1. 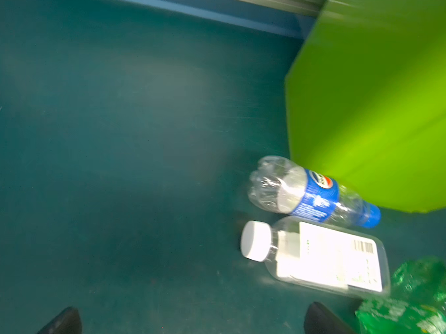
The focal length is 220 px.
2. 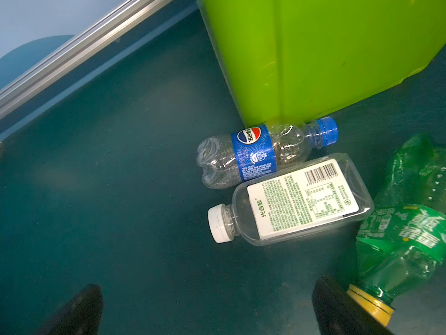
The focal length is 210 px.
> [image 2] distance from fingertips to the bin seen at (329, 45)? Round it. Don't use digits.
Eight inches
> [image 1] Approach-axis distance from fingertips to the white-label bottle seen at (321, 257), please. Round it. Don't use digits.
Four inches
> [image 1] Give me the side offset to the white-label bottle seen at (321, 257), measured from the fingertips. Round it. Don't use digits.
Right: five inches
